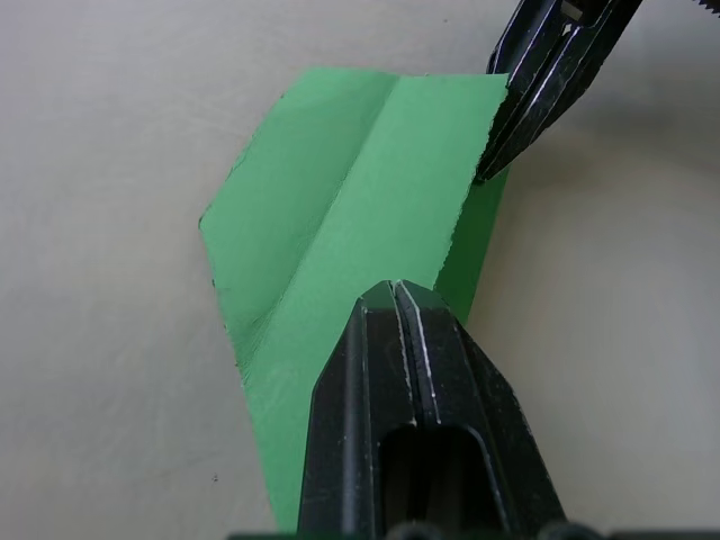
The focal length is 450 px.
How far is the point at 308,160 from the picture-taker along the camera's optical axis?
0.488 feet

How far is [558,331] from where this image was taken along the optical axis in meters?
0.14

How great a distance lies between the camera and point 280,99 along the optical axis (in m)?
0.17

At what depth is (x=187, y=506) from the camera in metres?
0.10

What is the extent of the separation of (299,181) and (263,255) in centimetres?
2.9

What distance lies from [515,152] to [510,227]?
0.084 feet

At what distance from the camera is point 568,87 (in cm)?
14.1

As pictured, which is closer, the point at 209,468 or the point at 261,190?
the point at 209,468

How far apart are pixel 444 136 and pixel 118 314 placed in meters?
0.11

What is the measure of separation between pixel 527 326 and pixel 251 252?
0.09 meters

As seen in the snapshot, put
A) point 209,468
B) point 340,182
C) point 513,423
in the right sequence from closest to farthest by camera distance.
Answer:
point 513,423 → point 209,468 → point 340,182

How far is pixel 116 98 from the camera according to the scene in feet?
0.53

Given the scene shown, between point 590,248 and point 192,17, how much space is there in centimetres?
18.3

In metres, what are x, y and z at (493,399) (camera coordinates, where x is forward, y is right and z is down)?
(0.063, 0.019, 0.019)

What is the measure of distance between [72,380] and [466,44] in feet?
0.63

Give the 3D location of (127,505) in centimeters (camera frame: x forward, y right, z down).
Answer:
(10.3, -5.5, 5.6)

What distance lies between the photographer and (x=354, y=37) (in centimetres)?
19.0

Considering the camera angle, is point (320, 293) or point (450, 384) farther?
point (320, 293)

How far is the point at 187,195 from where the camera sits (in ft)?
0.48

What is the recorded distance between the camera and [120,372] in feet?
0.39

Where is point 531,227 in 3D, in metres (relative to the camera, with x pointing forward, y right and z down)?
(0.151, 0.059, -0.014)

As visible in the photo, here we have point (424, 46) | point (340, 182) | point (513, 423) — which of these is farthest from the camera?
point (424, 46)

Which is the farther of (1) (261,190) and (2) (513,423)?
(1) (261,190)
